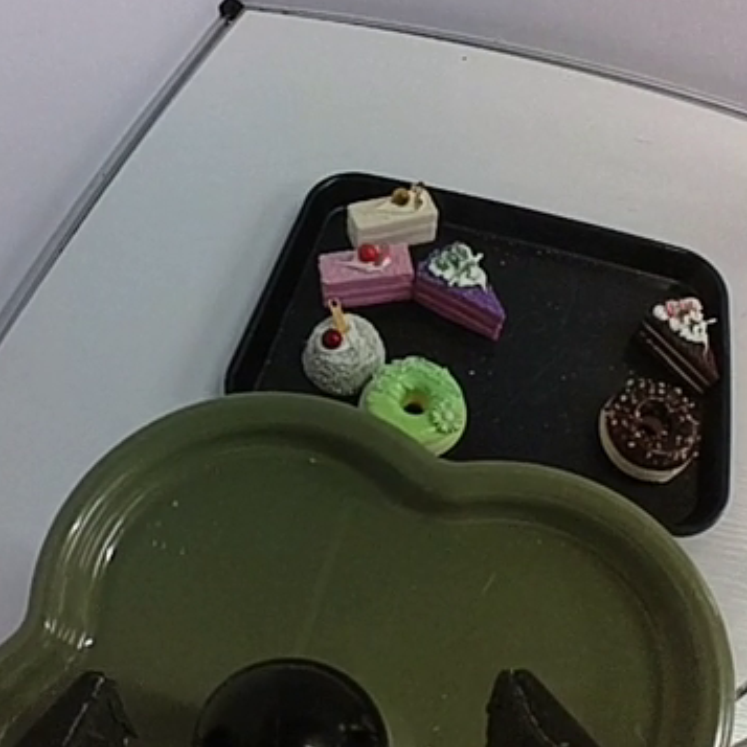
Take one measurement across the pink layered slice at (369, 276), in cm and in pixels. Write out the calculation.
Actual size ~ 6.7 cm
Endpoints: (320, 283), (414, 270)
Apparent size = sqrt((414 - 320)**2 + (283 - 270)**2) = 95 px
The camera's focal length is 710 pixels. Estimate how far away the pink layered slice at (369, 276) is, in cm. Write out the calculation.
Distance from the camera = focal length * actual size / apparent size = 710 * 6.7 / 95 = 50.1 cm
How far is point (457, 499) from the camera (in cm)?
17.6
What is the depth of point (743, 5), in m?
0.596
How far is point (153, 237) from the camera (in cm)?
57.5
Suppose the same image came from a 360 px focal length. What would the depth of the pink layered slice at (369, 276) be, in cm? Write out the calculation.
Distance from the camera = focal length * actual size / apparent size = 360 * 6.7 / 95 = 25.4 cm
